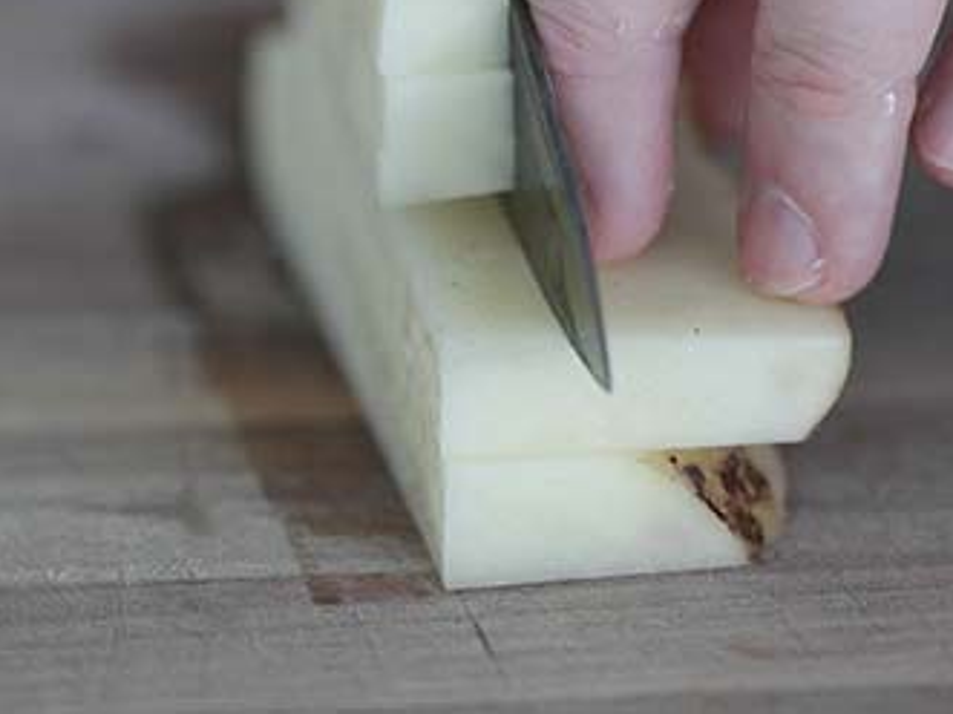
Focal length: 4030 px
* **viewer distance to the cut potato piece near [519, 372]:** 43.4 centimetres.
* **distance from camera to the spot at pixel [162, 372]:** 48.7 centimetres.
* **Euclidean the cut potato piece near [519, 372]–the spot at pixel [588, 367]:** 0.8 centimetres.
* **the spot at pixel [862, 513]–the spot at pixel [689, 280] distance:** 3.4 centimetres.
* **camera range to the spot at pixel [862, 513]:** 45.5 centimetres.
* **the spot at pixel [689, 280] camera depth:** 44.6 centimetres.
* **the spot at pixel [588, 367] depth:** 43.2 centimetres.
